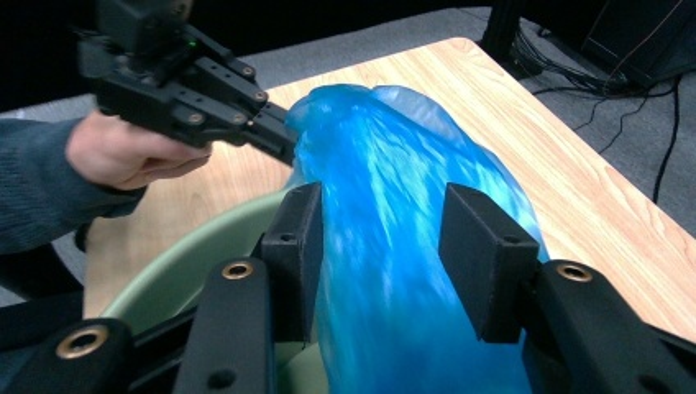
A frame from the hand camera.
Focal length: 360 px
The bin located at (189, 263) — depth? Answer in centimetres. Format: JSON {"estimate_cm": 16.7}
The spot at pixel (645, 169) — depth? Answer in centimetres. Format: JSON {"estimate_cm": 120.3}
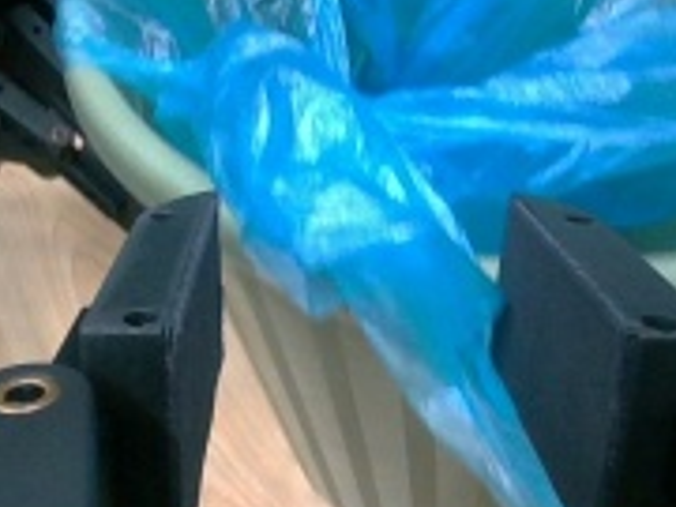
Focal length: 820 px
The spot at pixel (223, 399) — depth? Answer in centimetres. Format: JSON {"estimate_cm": 34.2}
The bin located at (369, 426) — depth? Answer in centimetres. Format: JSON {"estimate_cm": 21.3}
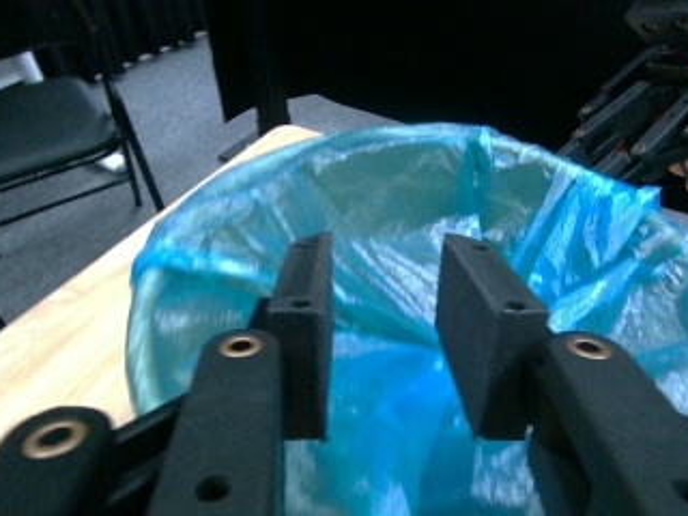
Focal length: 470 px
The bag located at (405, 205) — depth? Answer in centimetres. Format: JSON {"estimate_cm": 23.5}
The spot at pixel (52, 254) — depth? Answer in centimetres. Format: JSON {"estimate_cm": 135.8}
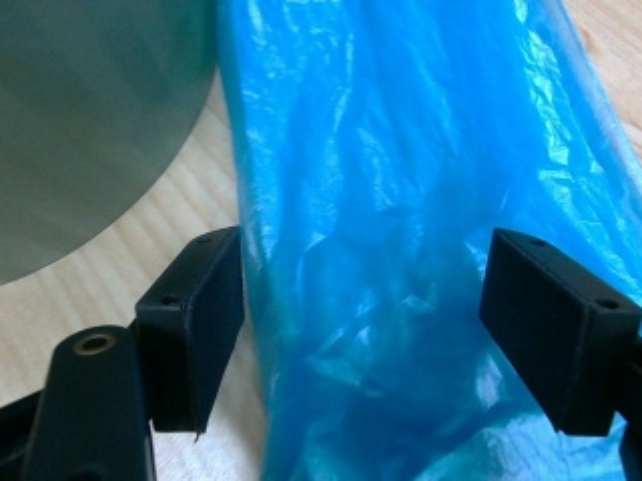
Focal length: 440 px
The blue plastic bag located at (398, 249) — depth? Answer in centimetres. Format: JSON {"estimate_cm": 11.7}
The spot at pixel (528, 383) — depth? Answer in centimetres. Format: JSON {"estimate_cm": 7.7}
